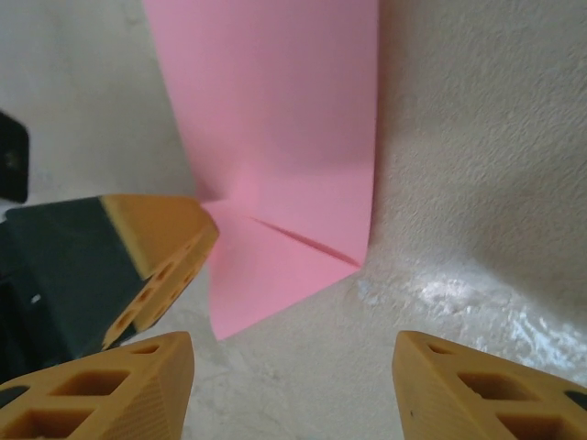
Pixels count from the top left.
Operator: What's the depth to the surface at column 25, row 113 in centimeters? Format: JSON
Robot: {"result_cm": 31.6}
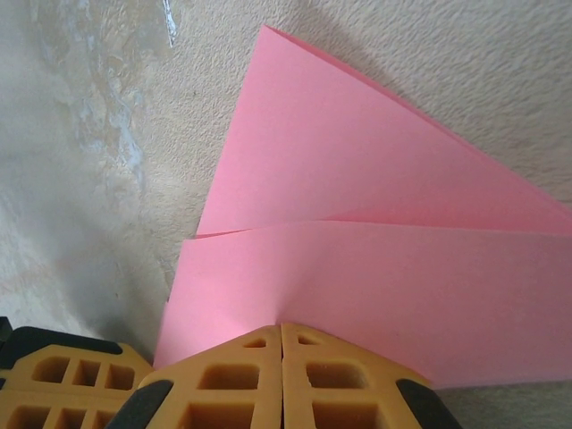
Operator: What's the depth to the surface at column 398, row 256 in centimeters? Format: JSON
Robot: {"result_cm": 6.5}
